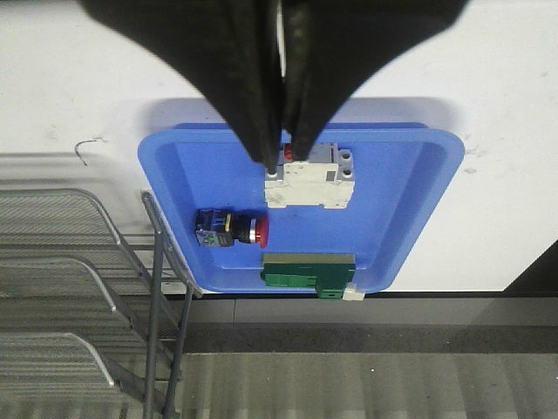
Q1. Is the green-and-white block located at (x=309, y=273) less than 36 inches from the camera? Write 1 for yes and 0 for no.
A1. 1

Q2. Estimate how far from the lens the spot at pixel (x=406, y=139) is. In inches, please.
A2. 12.7

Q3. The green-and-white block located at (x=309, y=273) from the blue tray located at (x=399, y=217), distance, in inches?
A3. 5.6

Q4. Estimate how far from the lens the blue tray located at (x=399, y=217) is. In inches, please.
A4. 17.9

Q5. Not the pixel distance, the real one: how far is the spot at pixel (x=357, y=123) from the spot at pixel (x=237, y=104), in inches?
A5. 10.5

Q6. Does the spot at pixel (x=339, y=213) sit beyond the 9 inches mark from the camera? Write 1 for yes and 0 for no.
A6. 1

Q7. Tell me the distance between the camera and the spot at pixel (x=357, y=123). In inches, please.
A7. 13.3

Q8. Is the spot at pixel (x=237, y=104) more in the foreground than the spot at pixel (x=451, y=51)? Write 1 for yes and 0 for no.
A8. 1

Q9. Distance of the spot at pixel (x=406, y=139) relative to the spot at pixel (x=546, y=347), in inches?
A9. 19.0

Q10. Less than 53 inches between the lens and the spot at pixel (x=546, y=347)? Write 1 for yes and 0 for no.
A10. 1

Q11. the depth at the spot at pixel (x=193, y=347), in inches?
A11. 25.5

